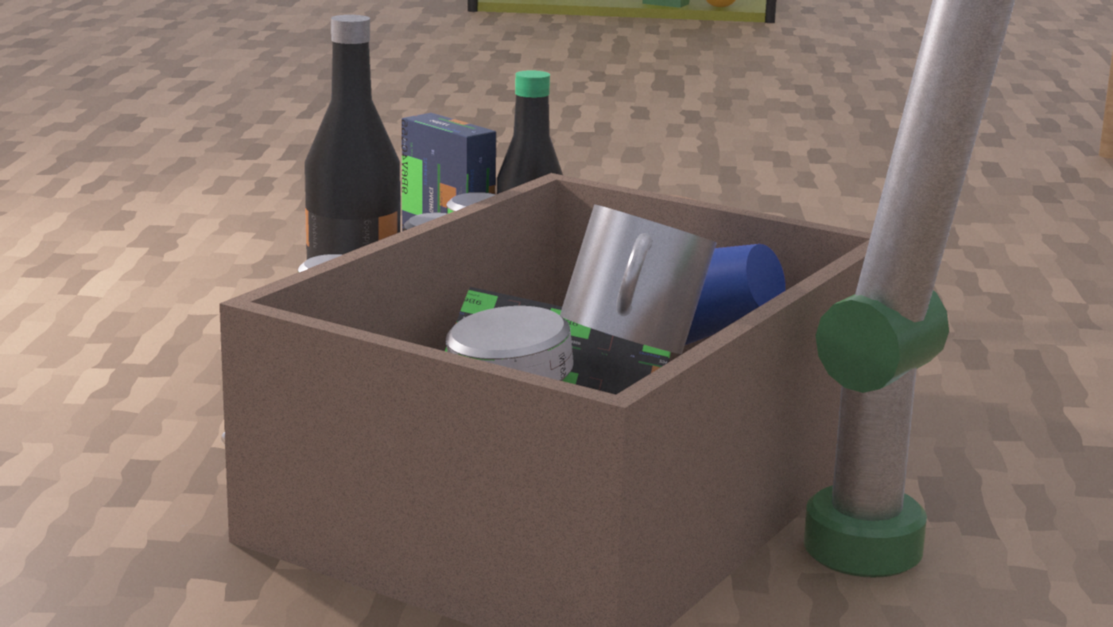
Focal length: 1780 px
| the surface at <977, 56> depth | 105 cm |
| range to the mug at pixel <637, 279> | 116 cm |
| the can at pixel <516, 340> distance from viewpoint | 119 cm |
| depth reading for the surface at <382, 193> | 140 cm |
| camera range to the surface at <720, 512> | 114 cm |
